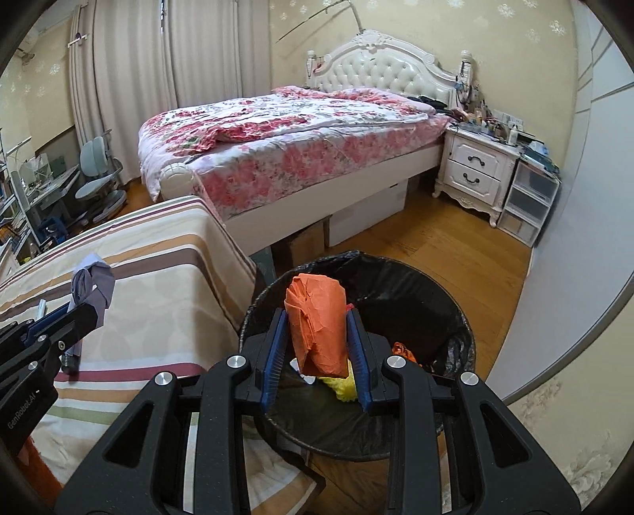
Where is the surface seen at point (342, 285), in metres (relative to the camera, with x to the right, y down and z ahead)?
(0.036, 0.043, 0.351)

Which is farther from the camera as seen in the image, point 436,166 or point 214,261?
point 436,166

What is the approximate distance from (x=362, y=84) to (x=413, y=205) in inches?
54.26

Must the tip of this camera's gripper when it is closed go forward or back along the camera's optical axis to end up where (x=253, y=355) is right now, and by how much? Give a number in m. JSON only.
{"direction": "back", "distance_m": 0.046}

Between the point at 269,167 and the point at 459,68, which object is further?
the point at 459,68

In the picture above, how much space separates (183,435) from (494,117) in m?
2.137

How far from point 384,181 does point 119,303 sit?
1199 mm

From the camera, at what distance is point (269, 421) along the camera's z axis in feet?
0.591

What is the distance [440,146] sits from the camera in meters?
1.392

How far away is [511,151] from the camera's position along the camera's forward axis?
1.042 meters

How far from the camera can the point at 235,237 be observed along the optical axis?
0.771 metres

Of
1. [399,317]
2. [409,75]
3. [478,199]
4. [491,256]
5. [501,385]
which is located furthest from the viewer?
[409,75]

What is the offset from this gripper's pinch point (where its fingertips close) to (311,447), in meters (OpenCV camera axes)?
(-0.007, 0.127, 0.032)

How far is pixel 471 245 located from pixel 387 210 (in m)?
0.557

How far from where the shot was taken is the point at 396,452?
4.3cm

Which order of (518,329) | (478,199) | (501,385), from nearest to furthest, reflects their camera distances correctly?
(501,385), (518,329), (478,199)

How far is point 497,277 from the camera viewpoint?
1026 mm

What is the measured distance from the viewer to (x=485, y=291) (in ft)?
3.164

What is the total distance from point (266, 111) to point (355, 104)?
0.588 meters

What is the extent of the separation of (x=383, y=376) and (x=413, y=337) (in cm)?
27.7

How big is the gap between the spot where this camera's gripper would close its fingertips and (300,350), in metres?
0.027

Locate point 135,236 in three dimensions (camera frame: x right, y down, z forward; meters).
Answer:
(-0.275, -0.029, 0.293)

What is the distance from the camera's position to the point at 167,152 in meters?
0.573

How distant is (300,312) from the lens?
0.361 feet

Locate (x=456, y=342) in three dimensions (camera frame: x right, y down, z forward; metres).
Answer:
(0.169, 0.106, 0.250)

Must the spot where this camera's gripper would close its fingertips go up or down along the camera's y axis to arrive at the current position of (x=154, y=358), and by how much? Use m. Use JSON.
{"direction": "down", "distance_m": 0.050}

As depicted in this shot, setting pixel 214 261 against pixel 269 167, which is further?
pixel 269 167
